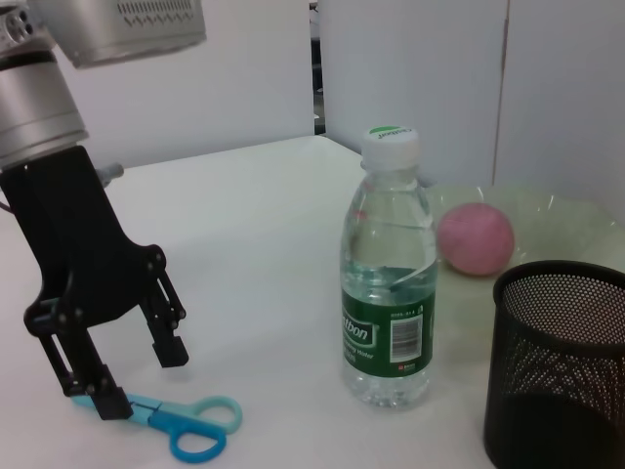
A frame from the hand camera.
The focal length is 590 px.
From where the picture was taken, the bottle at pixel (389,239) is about 13 inches away.
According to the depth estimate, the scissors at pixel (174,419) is 15 inches from the camera.
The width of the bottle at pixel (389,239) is 2 inches.
